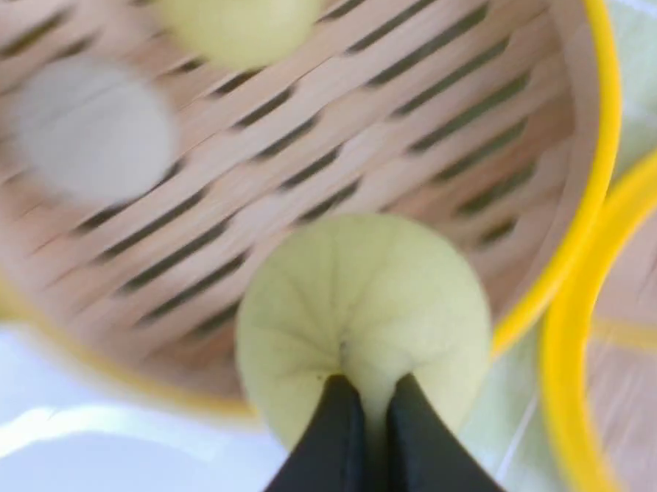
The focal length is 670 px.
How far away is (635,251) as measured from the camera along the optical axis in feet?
0.82

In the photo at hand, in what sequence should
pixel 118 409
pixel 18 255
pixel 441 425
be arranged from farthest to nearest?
pixel 118 409
pixel 18 255
pixel 441 425

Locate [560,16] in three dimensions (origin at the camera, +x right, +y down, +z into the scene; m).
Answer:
(0.078, -0.078, 0.226)

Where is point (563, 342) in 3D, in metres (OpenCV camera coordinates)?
(0.090, 0.037, 0.255)

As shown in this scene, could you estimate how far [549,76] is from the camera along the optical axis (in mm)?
234

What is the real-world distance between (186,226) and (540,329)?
0.474ft

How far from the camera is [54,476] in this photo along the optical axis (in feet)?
0.96

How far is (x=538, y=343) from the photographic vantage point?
0.874 feet

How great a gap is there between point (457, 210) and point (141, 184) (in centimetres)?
11.9

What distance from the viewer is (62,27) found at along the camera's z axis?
251 mm

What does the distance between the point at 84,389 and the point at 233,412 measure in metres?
0.10

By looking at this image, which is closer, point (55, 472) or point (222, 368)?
point (222, 368)

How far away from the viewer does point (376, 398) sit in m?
0.10

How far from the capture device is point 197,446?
0.28m

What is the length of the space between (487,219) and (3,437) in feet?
0.74

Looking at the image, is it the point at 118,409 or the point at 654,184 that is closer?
the point at 654,184

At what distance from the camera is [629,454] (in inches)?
9.92

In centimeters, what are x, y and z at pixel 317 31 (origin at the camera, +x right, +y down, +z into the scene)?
(-0.4, -8.1, 25.4)

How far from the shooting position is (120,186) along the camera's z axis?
0.830 feet

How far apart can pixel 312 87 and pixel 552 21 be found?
88mm

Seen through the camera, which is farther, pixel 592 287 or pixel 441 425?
pixel 592 287

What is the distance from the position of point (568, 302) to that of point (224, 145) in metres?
0.14

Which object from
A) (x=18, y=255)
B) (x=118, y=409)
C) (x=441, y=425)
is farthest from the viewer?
(x=118, y=409)
